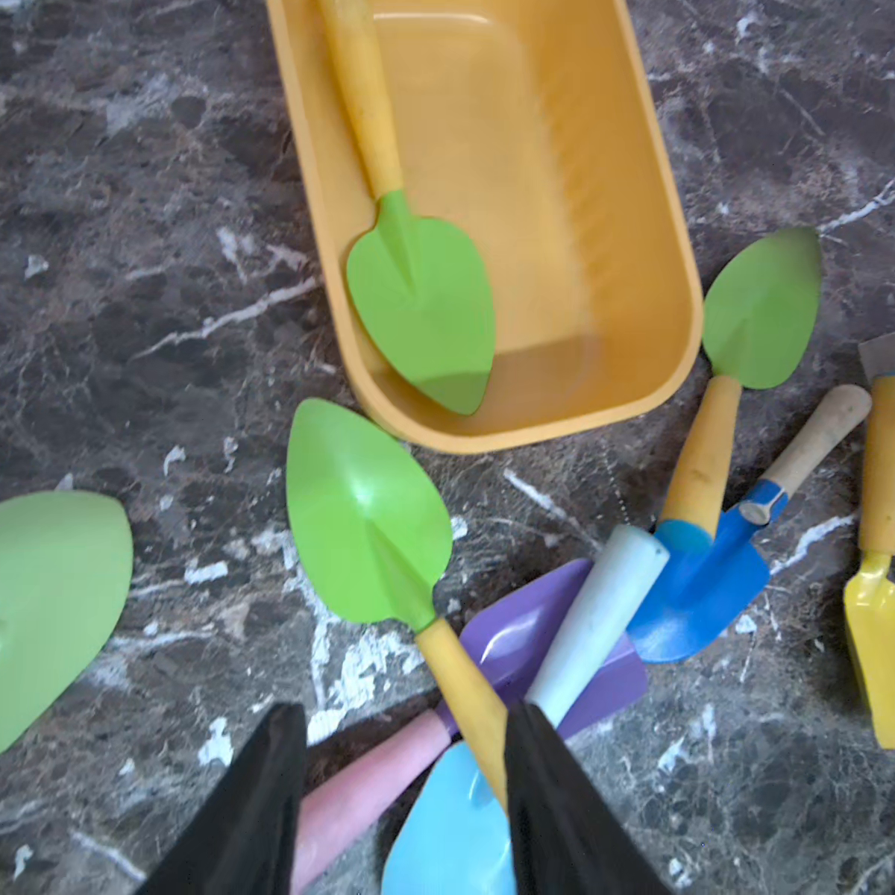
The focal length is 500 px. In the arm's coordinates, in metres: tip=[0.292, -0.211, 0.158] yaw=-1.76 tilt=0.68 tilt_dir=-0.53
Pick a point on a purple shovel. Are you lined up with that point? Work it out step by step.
Purple shovel: at (508, 635)
Where the gripper would land if it went straight down: (322, 613)
Offset right in the picture ≈ 0.086 m
Offset up in the picture ≈ -0.010 m
Picture right, in the arm's axes = (cos(yaw), sin(yaw)) = (cos(-1.76), sin(-1.76)) = (-0.188, -0.982)
Picture up, in the arm's axes = (-sin(yaw), cos(yaw)) = (0.982, -0.188)
Move = offset right * picture right + offset up * picture up = 0.086 * (-0.188, -0.982) + (-0.010) * (0.982, -0.188) = (-0.026, -0.083) m
New position = tip + move = (0.292, -0.211) + (-0.026, -0.083) = (0.266, -0.294) m
Length of the move = sqrt((-0.026)^2 + (-0.083)^2) = 0.087 m
Lined up (within 0.02 m)? 0.087 >= 0.02, so no
